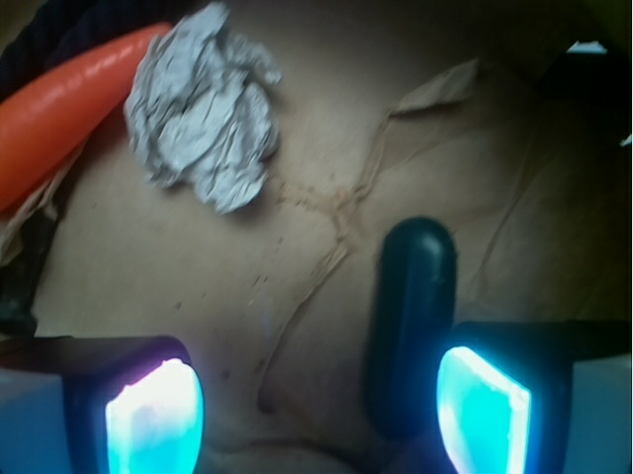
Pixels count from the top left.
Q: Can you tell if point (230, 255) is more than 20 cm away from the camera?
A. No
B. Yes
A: A
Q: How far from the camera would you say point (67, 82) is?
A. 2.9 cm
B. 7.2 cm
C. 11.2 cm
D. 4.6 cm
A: C
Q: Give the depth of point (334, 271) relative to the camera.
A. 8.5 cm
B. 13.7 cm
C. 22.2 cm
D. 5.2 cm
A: B
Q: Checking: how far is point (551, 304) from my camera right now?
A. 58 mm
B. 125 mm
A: B
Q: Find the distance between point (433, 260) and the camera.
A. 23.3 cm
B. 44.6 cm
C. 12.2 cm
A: C
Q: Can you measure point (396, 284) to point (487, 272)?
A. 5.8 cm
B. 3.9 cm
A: B
